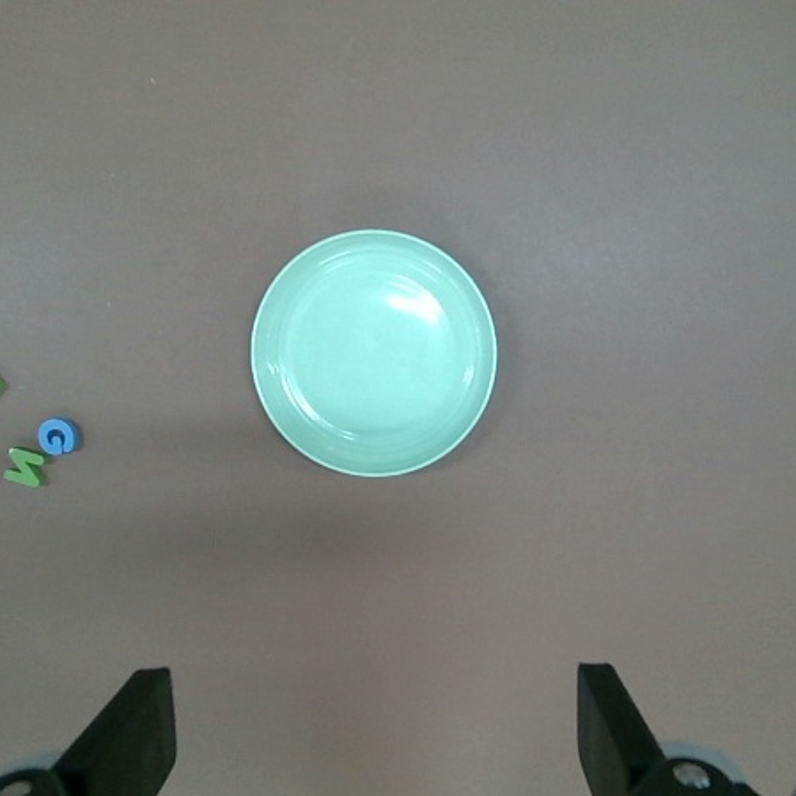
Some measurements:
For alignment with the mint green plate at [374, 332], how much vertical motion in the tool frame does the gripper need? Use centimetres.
That's 9.1 cm up, gripper frame.
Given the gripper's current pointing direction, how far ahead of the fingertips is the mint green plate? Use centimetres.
The mint green plate: 42.1 cm.
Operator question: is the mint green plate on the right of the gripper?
No
